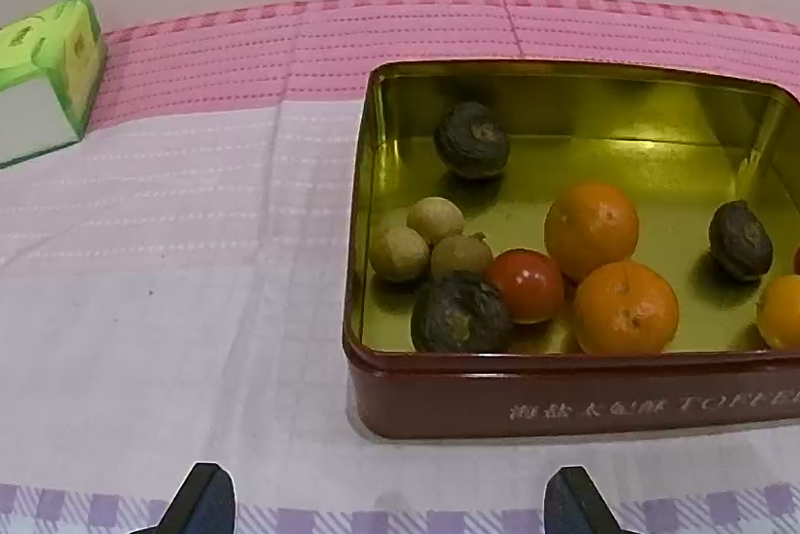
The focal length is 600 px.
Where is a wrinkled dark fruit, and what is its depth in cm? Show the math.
Position in the image: (461, 315)
Opposite edges: (413, 312), (509, 312)
Span in pixels = 509 - 413 = 96 px
Physical span ~ 3.5 cm
Distance = focal length * physical span / span in pixels = 600 * 3.5 / 96 = 21.9 cm
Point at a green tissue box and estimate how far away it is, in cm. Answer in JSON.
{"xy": [23, 99], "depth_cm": 31.6}
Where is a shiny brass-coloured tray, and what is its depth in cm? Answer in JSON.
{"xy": [688, 143], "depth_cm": 30.5}
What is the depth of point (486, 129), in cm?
28.3
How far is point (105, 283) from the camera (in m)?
0.272
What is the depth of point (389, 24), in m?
0.406
